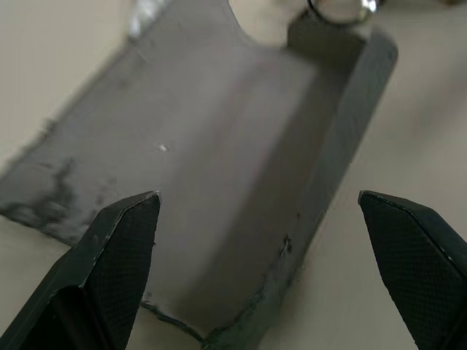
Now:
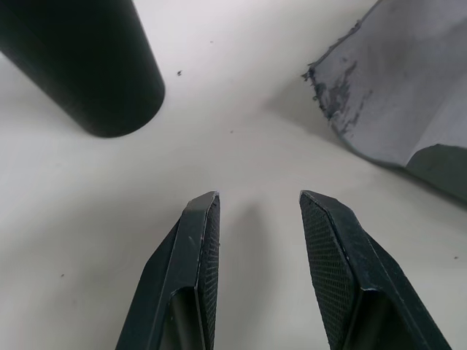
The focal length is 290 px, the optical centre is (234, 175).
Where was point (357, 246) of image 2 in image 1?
on the gripper
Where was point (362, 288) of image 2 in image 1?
on the gripper
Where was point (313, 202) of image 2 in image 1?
on the gripper
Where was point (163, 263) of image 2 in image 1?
on the gripper
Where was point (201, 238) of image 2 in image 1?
on the gripper
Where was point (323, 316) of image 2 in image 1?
on the gripper
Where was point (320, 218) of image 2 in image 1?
on the gripper
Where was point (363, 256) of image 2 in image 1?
on the gripper
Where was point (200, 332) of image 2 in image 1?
on the gripper
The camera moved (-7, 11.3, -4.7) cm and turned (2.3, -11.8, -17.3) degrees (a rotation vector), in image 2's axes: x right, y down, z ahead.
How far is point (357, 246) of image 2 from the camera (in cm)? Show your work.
Match in image 1: it moves with the camera, so can't triangulate
Depth by eye ≈ 6.8 cm
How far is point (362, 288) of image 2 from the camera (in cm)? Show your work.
Match in image 1: it moves with the camera, so can't triangulate
Depth by eye ≈ 5.9 cm
